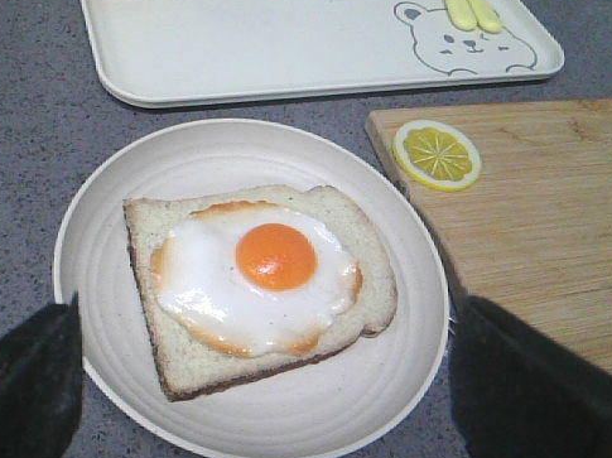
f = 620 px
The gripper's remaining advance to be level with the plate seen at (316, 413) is 5.6 in.
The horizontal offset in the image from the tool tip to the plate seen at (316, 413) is 1.0 in right.
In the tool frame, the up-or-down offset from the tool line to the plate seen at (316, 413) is 5.0 in down.
